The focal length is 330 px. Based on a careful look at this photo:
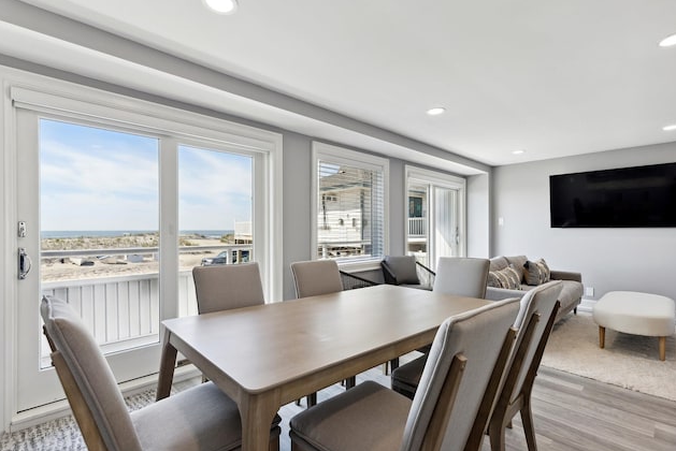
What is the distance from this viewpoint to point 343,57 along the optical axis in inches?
84.5

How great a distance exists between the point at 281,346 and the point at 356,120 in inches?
103

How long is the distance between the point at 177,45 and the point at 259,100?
678 millimetres

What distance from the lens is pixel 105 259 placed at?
2.36 meters

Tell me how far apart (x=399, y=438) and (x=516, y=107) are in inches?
119

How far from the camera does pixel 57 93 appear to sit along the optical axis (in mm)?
2002

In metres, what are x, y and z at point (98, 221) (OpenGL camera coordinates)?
(-1.68, 0.03, -2.31)

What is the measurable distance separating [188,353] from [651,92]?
3838mm

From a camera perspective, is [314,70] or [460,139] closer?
[314,70]

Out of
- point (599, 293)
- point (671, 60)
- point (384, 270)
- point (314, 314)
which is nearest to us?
point (314, 314)

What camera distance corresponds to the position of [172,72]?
2094mm

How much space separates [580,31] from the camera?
1.87 meters

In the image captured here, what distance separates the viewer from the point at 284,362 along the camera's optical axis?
1139 mm

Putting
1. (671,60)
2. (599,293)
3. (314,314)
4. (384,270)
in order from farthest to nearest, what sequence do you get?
(599,293) → (384,270) → (671,60) → (314,314)

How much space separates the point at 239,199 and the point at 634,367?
375 cm

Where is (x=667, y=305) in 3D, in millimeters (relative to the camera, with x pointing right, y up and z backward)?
(3308, -802, -3295)

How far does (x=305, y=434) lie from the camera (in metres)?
1.20

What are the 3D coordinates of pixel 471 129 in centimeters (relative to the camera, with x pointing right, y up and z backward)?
(150, 108, -370)

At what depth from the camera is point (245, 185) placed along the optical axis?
3111mm

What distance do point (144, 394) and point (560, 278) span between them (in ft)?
16.8

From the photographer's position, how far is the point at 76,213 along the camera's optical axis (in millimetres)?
2226

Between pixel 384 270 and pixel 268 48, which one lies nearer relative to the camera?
pixel 268 48

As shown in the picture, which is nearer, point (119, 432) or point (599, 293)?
point (119, 432)
